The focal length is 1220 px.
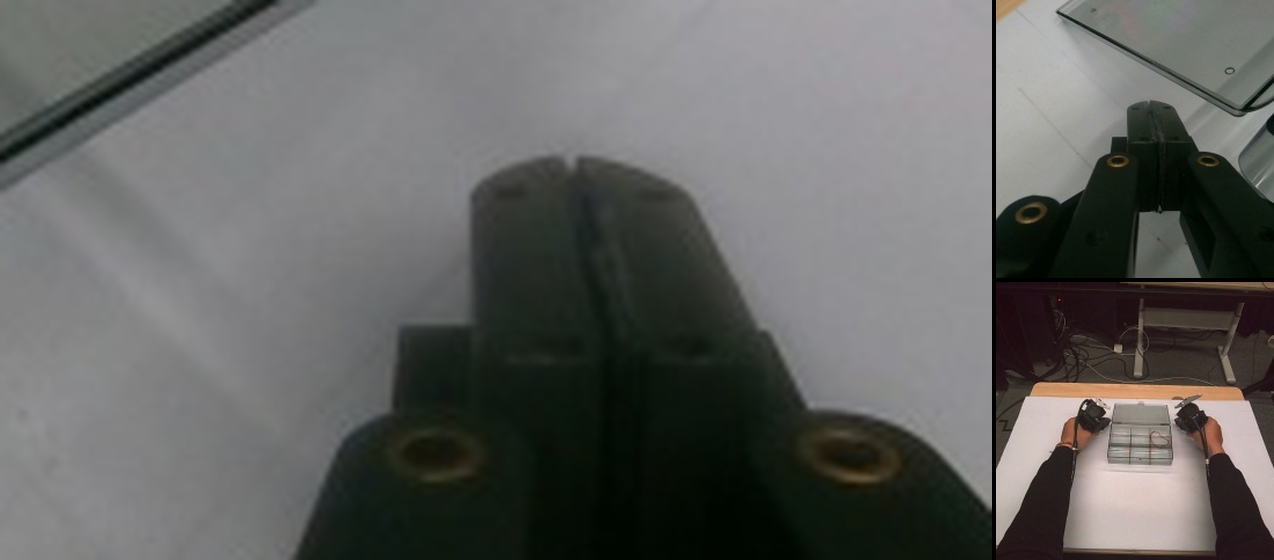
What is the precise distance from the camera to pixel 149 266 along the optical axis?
0.351 ft

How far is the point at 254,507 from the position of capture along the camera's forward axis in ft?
0.33

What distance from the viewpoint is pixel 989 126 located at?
131 mm

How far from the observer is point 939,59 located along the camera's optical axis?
0.435 ft

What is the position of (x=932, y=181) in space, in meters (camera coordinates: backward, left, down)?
(-0.127, -0.045, -0.010)

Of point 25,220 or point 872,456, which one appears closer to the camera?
point 872,456

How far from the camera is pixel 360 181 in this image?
11.1 centimetres

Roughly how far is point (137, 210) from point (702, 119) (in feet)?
0.18

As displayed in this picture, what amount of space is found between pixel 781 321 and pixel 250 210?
0.05m

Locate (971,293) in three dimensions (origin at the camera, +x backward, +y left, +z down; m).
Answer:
(-0.124, -0.048, 0.001)

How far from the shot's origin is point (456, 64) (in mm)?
108

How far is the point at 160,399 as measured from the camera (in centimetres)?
10.4

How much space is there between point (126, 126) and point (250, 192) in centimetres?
1.3

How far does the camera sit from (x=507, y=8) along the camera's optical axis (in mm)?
119

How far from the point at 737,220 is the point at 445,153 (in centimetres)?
2.6

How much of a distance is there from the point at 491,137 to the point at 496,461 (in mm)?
37

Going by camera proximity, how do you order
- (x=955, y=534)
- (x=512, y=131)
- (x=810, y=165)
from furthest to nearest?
(x=810, y=165) > (x=512, y=131) > (x=955, y=534)

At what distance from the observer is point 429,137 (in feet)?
0.35

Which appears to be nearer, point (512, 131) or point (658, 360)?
point (658, 360)

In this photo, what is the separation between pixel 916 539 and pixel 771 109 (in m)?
0.07

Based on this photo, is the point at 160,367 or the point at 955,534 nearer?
the point at 955,534

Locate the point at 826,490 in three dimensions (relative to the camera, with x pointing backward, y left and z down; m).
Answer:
(-0.069, -0.019, 0.012)

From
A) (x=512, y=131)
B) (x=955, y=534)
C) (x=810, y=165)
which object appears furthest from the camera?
(x=810, y=165)
